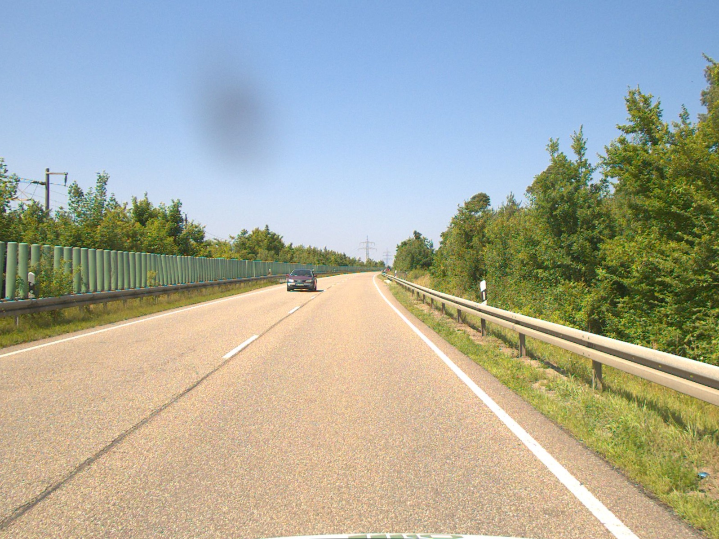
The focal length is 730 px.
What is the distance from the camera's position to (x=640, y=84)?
15644mm

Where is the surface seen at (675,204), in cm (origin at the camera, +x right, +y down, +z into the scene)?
(663, -130, 1517)

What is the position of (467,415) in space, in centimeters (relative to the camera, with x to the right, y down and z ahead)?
(113, 145, 757)

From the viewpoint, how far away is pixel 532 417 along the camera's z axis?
752 cm

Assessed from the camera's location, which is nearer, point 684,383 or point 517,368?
point 684,383

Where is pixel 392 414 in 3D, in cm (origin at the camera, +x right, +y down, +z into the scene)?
(34, 144, 758)

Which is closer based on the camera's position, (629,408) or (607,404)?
(629,408)

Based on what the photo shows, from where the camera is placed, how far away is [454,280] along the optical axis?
47493 mm

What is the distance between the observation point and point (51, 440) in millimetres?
6353

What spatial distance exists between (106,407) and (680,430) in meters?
5.78

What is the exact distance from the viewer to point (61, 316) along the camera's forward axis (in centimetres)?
1853

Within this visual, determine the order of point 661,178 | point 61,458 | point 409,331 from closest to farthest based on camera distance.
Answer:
point 61,458 → point 661,178 → point 409,331

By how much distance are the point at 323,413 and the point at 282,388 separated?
5.53ft

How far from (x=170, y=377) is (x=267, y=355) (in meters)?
2.79

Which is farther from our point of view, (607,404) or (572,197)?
(572,197)

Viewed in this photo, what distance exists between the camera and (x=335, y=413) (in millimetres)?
7583

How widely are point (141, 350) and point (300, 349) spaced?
9.39 ft

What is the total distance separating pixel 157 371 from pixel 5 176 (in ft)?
49.7

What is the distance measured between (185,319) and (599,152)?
11870 mm

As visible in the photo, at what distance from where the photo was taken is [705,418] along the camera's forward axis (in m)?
7.14

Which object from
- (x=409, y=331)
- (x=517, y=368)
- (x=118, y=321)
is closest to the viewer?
(x=517, y=368)

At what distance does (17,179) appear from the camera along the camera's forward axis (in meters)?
23.4

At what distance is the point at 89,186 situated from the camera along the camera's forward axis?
3222cm
